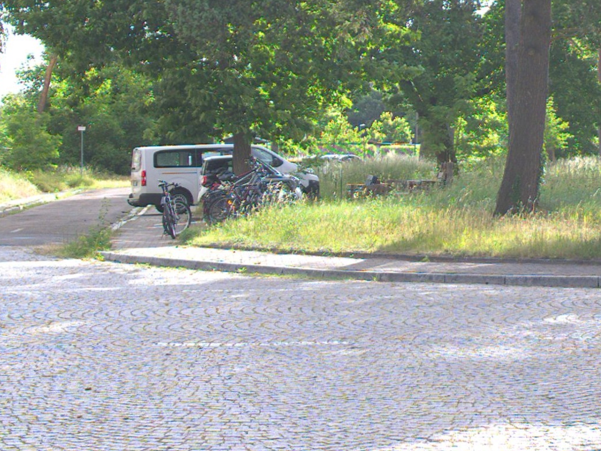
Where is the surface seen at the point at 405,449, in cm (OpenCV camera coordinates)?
(54, 114, 1026)

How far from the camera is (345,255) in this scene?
2819cm

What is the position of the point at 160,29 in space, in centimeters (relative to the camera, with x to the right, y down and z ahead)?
(-321, -445, 4590)

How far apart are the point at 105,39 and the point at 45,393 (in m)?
31.9

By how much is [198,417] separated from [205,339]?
4.86 m

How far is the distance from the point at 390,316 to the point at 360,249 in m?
10.1

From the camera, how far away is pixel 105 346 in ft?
52.1

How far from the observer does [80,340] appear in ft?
53.7

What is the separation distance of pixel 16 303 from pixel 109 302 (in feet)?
3.07

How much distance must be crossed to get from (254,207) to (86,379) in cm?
2540

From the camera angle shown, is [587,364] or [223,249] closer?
[587,364]

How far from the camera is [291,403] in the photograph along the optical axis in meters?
12.2

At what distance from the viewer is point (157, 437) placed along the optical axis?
35.1 ft

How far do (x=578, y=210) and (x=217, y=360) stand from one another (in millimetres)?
19163

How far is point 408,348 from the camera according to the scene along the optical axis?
1553cm

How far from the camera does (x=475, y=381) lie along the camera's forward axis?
13.4 m

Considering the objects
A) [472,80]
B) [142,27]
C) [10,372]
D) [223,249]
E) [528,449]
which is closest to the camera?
[528,449]

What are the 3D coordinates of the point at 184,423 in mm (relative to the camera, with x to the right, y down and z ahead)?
(-646, 1098, 11220)

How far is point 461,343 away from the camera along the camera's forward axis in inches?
625

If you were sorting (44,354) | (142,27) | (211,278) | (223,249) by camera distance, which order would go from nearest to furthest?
(44,354)
(211,278)
(223,249)
(142,27)

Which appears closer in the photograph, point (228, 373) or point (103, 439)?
point (103, 439)

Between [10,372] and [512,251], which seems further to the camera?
[512,251]

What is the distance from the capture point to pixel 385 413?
1179cm
